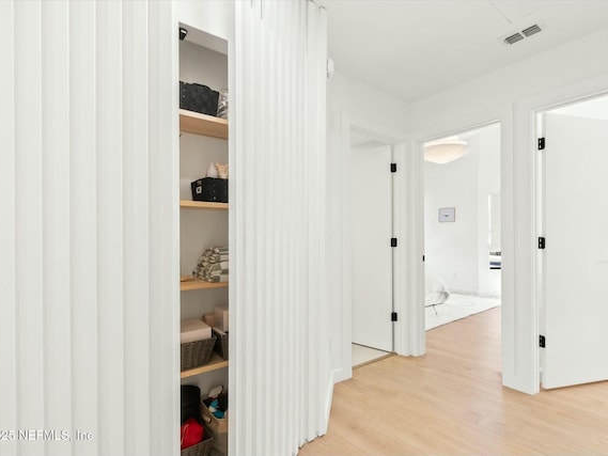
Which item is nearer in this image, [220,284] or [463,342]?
[220,284]

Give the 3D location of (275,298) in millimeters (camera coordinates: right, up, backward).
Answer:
(-137, -341, -1562)

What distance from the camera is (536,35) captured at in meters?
2.16

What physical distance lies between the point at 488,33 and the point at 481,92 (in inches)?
25.6

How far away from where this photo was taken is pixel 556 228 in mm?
2448

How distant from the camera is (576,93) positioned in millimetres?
2176

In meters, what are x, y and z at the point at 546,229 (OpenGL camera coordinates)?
(1.90, -0.01, -2.43)

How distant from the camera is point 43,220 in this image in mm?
996

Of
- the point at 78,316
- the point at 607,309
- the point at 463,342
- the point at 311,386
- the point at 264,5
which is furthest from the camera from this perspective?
the point at 463,342

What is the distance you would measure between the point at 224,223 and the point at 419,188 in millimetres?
2122

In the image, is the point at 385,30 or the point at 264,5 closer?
the point at 264,5

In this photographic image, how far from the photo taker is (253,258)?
4.80ft

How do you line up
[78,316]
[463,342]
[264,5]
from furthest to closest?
[463,342] → [264,5] → [78,316]

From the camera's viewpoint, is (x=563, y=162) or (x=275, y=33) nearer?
(x=275, y=33)

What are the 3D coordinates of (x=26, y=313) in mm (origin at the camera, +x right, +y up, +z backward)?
(-806, -249, -970)

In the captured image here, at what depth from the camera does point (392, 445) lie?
178 cm

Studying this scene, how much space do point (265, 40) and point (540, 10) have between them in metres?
1.74

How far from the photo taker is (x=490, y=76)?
2.66 m

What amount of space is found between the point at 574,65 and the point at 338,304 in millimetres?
2460

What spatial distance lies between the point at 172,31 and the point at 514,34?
224cm

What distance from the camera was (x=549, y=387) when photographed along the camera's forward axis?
241cm

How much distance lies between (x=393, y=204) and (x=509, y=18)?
175 centimetres

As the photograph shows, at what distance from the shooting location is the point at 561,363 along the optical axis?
7.99ft
